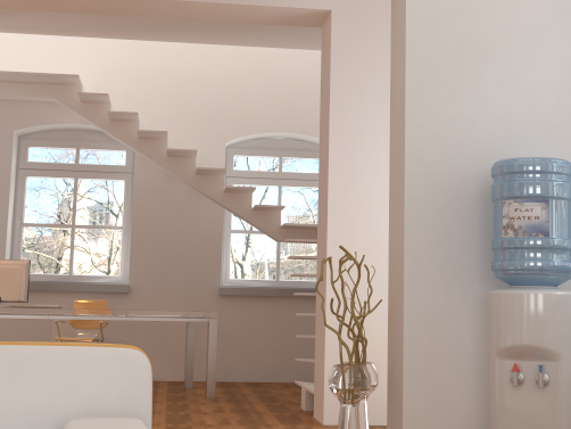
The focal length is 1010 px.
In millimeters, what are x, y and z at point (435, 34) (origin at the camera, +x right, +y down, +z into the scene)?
(737, -885, 4910)

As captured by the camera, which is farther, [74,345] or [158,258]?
[158,258]

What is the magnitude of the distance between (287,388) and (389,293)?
5346mm

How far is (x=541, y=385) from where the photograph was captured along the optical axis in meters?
4.34

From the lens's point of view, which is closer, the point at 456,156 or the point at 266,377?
the point at 456,156

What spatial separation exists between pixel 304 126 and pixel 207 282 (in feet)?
6.69

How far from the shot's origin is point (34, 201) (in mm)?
12993

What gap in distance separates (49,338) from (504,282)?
7019 mm

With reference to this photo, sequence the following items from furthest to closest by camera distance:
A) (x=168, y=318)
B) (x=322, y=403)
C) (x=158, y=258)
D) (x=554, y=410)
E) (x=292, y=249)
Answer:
(x=292, y=249), (x=158, y=258), (x=168, y=318), (x=322, y=403), (x=554, y=410)

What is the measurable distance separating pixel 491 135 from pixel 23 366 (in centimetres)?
254

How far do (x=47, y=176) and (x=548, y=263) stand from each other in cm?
788

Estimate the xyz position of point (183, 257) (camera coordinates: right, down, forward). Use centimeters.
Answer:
(-110, 47, 1105)

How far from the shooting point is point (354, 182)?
730 centimetres

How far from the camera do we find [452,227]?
15.9 ft

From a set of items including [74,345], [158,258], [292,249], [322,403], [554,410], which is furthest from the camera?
[292,249]

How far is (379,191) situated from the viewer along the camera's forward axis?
288 inches

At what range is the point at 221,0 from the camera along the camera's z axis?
7312 mm

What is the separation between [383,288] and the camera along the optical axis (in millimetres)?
7256

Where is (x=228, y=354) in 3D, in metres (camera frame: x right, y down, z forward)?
(-0.62, 1.50, 11.01)

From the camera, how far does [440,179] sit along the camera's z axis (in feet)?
15.9

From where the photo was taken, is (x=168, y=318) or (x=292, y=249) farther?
(x=292, y=249)

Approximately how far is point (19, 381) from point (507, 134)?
2.64 meters

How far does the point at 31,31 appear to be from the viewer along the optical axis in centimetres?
975
